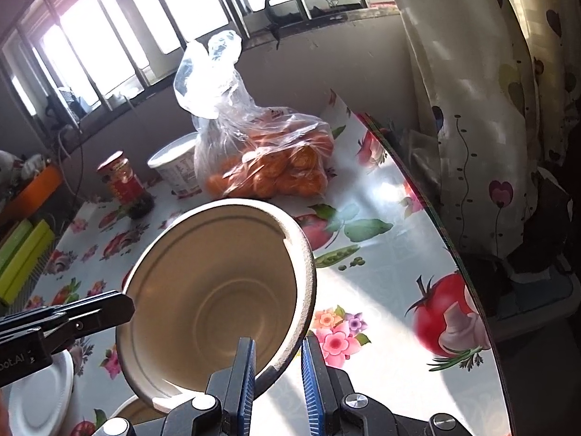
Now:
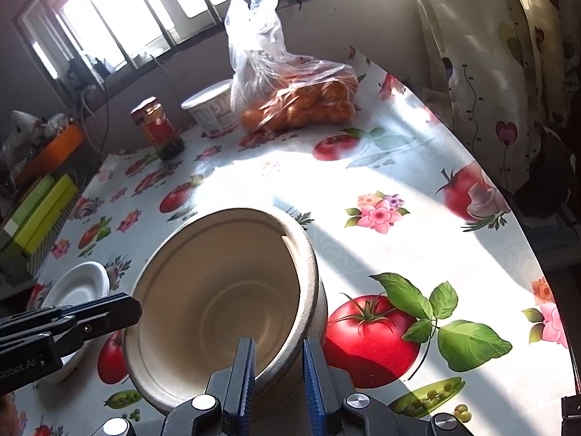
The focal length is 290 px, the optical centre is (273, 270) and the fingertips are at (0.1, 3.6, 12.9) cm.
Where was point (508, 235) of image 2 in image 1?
[480, 378]
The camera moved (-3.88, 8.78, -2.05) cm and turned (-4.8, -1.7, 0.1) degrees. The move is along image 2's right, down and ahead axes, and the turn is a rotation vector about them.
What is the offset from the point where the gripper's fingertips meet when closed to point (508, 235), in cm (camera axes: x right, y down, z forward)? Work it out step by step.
In image 1: (480, 378)
Lens distortion: too large to triangulate
Depth by eye ≈ 17.0 cm
Right of the camera ≈ 18.3 cm
Down from the camera ≈ -2.8 cm
From the fingertips = (right, down, depth) - fingertips = (18.3, -2.8, 17.0) - (0.1, 3.6, 12.9) = (18.2, -6.4, 4.1) cm
If I closed now, would that point be between the fingertips? no
